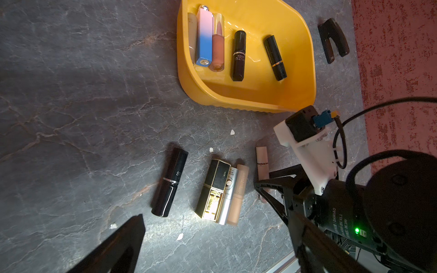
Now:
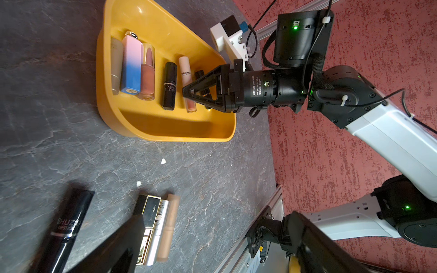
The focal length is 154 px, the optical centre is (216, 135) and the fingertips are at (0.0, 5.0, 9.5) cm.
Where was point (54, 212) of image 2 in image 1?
[152, 161]
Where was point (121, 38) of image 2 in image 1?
[195, 13]
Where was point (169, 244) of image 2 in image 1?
[238, 212]
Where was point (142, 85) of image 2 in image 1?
[213, 55]
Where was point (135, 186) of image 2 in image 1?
[208, 151]
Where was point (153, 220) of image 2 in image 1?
[224, 184]
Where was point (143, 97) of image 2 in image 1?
[214, 68]
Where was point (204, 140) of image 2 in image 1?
[276, 108]
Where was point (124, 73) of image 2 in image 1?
[198, 45]
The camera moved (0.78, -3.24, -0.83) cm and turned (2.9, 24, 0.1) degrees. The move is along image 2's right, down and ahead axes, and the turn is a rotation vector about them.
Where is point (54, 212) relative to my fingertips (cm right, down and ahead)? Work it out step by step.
Match in image 1: (152, 161)
Lens distortion: small
Corrected for the turn = (152, 161) rotated by (-2.9, -24, -0.1) degrees = (52, 180)
Disparity in y = 180 - 212 = -32 px
Pixels from centre = 180 - 135 = 45 px
Depth = (focal length * move down - pixels from centre * move ahead) / disparity = (154 * (-3.24) - 45 * (-0.83)) / (-32) = (-498.96 - (-37.35)) / (-32) = -461.61 / (-32) = 14.4 cm
Right of the camera ~ -15.3 cm
Down from the camera ~ 6.8 cm
From the fingertips = (right, down, depth) - fingertips = (-15.3, 6.8, 14.4) - (0.0, 5.0, 9.5) = (-15.3, 1.8, 4.9) cm
Is that point where the fingertips would close? no
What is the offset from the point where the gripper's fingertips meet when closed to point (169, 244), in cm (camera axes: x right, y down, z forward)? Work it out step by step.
Match in image 1: (238, 212)
Lens distortion: small
Corrected for the turn = (238, 212) rotated by (-2.9, -24, -0.1) degrees = (172, 225)
Disparity in y = 225 - 244 = -19 px
Pixels from centre = 225 - 135 = 90 px
Depth = (focal length * move down - pixels from centre * move ahead) / disparity = (154 * (-3.24) - 90 * (-0.83)) / (-19) = (-498.96 - (-74.7)) / (-19) = -424.26 / (-19) = 22.3 cm
Right of the camera ~ -6.9 cm
Down from the camera ~ 14.9 cm
From the fingertips = (right, down, depth) - fingertips = (-6.9, 14.9, 22.3) - (0.0, 5.0, 9.5) = (-6.9, 9.9, 12.8) cm
Is that point where the fingertips would close? no
